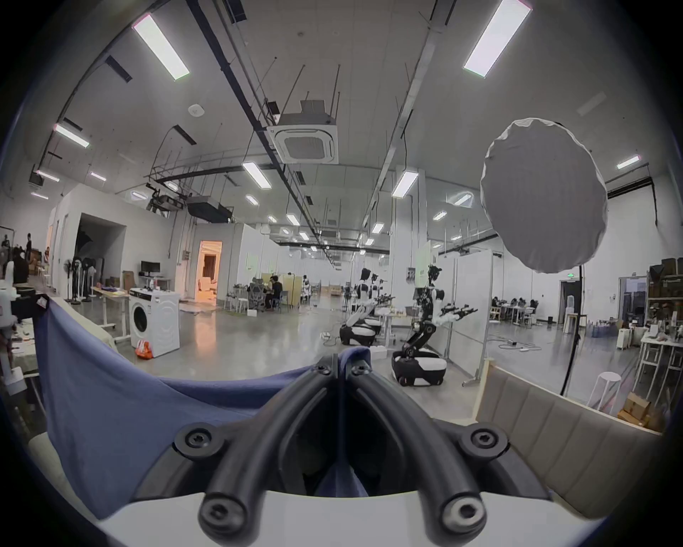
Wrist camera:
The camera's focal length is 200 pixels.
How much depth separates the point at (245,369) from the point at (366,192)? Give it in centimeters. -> The point at (366,192) is farther by 557 cm.
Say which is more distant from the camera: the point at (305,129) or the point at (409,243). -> Farther: the point at (409,243)
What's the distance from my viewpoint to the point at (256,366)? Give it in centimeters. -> Around 246 cm.
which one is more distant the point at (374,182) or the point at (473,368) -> The point at (374,182) is deeper.
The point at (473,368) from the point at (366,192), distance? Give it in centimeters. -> Somewhere around 737 cm.
